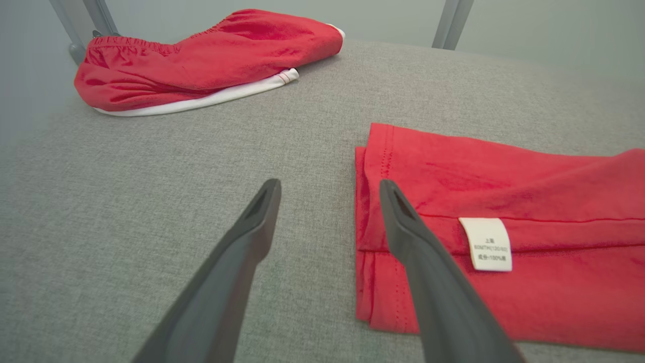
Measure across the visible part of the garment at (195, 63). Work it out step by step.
Actual size ≈ 26.9 cm
Edge pixels: (75, 86), (343, 35)
Size in pixels = √((343 - 75)² + (86 - 35)²) = 273 px
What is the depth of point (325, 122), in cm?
21.3
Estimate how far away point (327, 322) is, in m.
0.121
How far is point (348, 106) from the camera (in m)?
0.230
